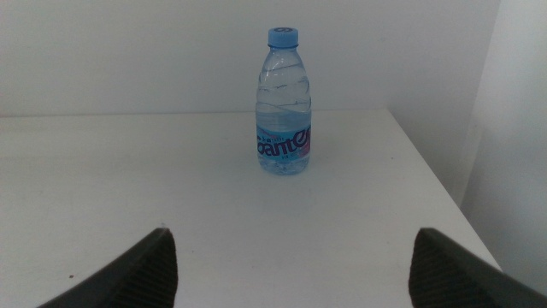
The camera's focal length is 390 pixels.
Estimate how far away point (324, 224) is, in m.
0.386
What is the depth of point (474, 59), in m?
0.598
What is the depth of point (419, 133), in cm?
66.1
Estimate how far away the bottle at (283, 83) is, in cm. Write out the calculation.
Actual span ≈ 16.4 cm
Edges: (283, 27), (283, 174)
Apparent span = 174 - 27 = 147 px
Depth = focal length * actual span / apparent span = 390 * 16.4 / 147 = 43.5 cm
